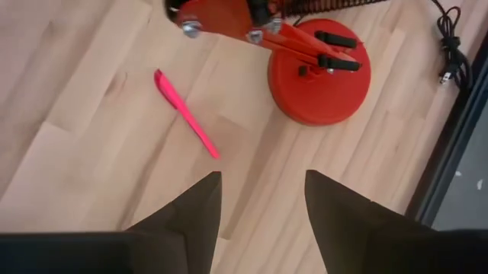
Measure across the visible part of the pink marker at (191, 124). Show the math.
True size: about 13.7 cm
Edges: (154, 73), (216, 158)
Size in the image = sqrt((216 - 154)^2 + (158 - 73)^2) = 105 px
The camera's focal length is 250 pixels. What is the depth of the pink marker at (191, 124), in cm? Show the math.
Depth = focal length * true size / size in the image = 250 * 13.7 / 105 = 32.6 cm
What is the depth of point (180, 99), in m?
0.326
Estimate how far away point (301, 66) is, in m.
0.323
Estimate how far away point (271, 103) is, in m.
0.350
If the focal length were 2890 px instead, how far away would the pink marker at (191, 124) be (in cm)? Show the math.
Depth = focal length * true size / size in the image = 2890 * 13.7 / 105 = 377.1 cm
